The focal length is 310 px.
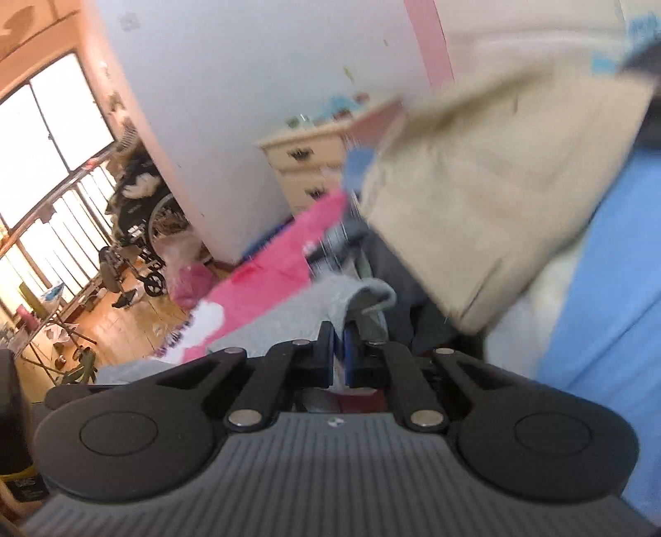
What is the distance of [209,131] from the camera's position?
3.987 feet

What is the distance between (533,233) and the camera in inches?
6.51

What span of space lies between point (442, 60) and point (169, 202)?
1476 mm

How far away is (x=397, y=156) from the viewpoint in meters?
0.314

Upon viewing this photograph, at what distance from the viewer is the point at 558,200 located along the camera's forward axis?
154mm

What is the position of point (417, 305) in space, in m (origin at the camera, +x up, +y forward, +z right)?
(-0.023, 0.247, 0.067)

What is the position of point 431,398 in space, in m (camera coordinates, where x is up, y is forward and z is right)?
(-0.029, 0.067, 0.023)

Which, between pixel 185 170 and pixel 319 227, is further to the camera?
pixel 185 170

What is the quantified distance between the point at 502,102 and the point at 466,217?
0.156 m

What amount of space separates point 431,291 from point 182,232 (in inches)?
65.47

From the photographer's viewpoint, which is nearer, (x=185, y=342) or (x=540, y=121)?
(x=540, y=121)

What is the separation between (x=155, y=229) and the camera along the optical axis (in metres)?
1.520

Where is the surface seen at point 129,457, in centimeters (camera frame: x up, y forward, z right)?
(-3.4, 4.1, -3.9)

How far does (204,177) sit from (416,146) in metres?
1.228

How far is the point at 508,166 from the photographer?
0.632 feet

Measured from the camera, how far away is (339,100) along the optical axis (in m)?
1.214

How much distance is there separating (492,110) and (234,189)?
1.312 m

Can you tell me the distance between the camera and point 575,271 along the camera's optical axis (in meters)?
0.137

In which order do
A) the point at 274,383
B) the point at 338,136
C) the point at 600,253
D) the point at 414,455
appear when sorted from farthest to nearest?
the point at 338,136 → the point at 600,253 → the point at 274,383 → the point at 414,455

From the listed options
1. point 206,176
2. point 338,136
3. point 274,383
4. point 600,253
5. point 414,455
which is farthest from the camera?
point 206,176

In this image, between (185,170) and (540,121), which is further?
(185,170)

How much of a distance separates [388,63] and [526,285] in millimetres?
1143

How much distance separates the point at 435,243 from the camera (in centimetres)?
22.6
